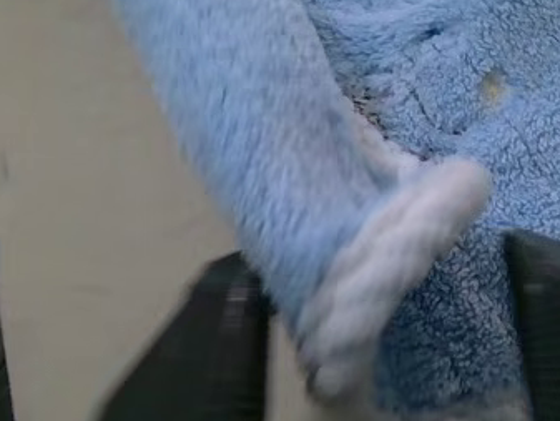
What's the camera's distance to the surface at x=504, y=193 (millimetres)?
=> The surface at x=504, y=193 has a depth from the camera of 114 millimetres.
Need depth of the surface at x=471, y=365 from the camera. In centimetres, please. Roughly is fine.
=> Along the camera's viewing axis, the surface at x=471, y=365 is 10 centimetres out.
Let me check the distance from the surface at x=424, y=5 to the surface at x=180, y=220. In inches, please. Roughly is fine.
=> Measured in 3D, the distance from the surface at x=424, y=5 to the surface at x=180, y=220 is 3 inches.
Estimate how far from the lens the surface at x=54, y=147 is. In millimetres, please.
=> Along the camera's viewing axis, the surface at x=54, y=147 is 174 millimetres out.
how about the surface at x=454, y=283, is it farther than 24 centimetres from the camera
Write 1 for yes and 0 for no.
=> 0
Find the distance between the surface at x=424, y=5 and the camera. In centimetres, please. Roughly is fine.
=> The surface at x=424, y=5 is at a depth of 14 centimetres.
